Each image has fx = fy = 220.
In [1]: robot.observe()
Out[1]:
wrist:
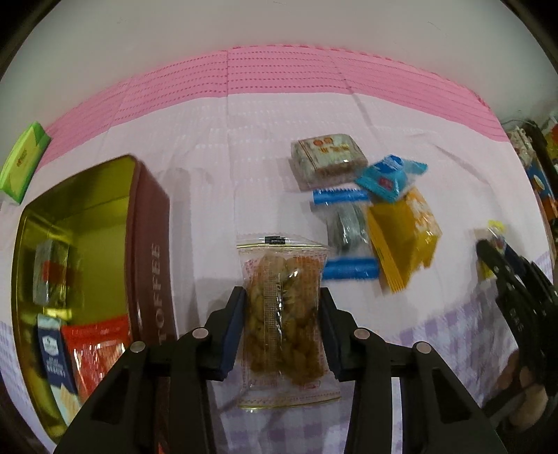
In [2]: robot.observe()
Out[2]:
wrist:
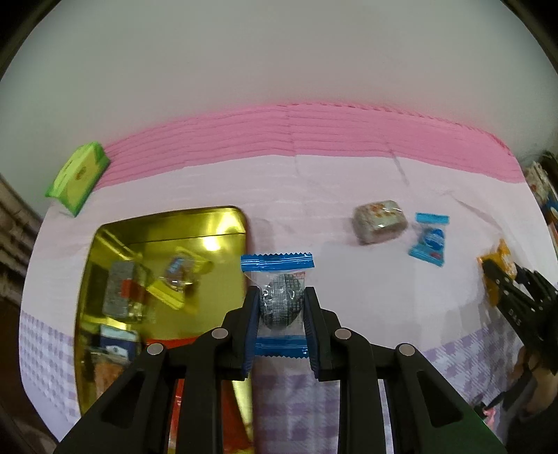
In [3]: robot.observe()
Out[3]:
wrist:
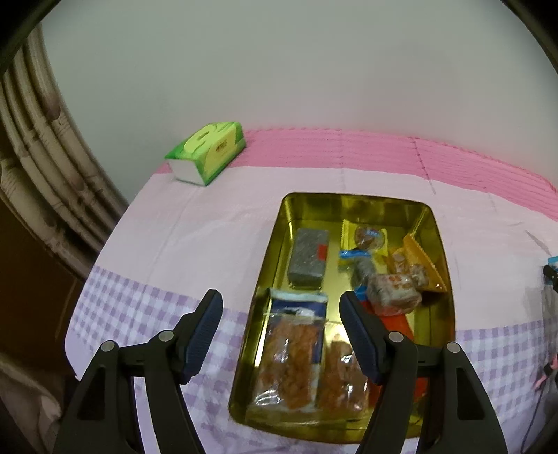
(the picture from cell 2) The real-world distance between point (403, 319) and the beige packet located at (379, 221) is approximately 9.6 centimeters.
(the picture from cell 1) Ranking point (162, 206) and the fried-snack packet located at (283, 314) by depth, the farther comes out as point (162, 206).
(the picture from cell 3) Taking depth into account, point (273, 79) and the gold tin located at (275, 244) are 35.6 centimeters apart.
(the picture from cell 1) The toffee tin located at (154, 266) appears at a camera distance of 10.9 centimeters.
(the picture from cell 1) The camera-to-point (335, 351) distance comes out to 7.2 centimeters.
